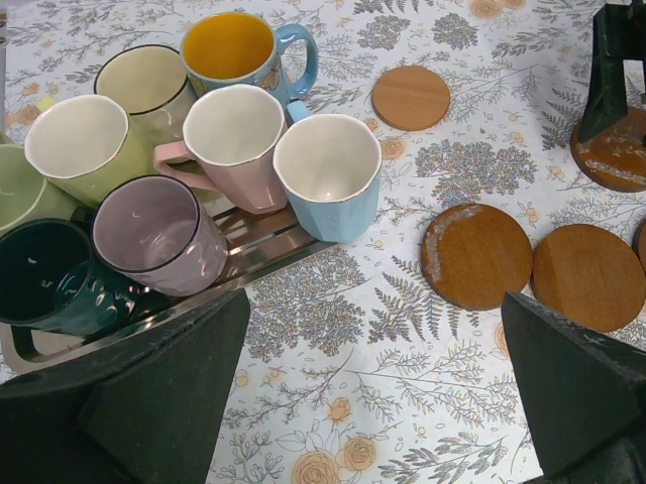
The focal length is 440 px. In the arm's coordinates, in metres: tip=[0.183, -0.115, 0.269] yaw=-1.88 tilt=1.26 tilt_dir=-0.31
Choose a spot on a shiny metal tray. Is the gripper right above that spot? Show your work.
Shiny metal tray: pixel (270, 241)
Where the gripper would land: (377, 377)
Gap right in the image ≈ -0.109 m
Gap up in the image ≈ 0.132 m
Image right, in the arm's axes = (cos(yaw), sin(yaw)) = (cos(-1.88), sin(-1.88)) = (-0.304, -0.953)
Image up, in the arm's axes = (-sin(yaw), cos(yaw)) = (0.953, -0.304)
Move = gap right × image right + gap up × image up = -0.109 × (-0.304, -0.953) + 0.132 × (0.953, -0.304) = (0.159, 0.064) m
Goal = tip + move = (0.183, -0.115) + (0.159, 0.064) = (0.342, -0.051) m
Distance to move = √(0.159² + 0.064²) = 0.171 m
Lined up (within 0.02 m)? 0.171 ≥ 0.02, so no
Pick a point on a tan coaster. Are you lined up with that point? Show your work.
Tan coaster: pixel (474, 249)
Where the gripper would land: (377, 377)
Gap right in the image ≈ 0.095 m
Gap up in the image ≈ 0.121 m
Image right, in the arm's axes = (cos(yaw), sin(yaw)) = (cos(-1.88), sin(-1.88)) = (-0.304, -0.953)
Image up, in the arm's axes = (-sin(yaw), cos(yaw)) = (0.953, -0.304)
Move = gap right × image right + gap up × image up = 0.095 × (-0.304, -0.953) + 0.121 × (0.953, -0.304) = (0.086, -0.127) m
Goal = tip + move = (0.183, -0.115) + (0.086, -0.127) = (0.269, -0.242) m
Distance to move = √(0.086² + (-0.127)²) = 0.153 m
Lined up (within 0.02 m)? 0.153 ≥ 0.02, so no
